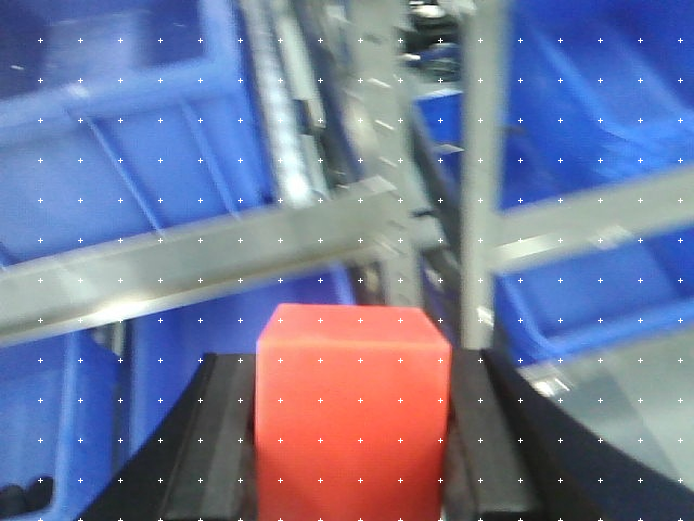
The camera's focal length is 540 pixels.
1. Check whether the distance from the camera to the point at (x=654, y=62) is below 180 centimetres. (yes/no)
Yes
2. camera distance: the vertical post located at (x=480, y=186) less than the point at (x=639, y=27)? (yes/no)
Yes
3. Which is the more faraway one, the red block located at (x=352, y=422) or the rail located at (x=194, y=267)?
The rail
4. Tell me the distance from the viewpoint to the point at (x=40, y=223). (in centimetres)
49 centimetres
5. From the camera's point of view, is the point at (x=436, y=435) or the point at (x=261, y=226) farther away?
The point at (x=261, y=226)
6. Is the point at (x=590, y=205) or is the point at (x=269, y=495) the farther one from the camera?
The point at (x=590, y=205)
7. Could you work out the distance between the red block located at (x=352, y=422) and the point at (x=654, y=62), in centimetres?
95 centimetres
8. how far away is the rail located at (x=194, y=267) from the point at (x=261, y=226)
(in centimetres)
9 centimetres
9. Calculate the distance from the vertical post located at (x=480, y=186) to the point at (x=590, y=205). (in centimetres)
16 centimetres
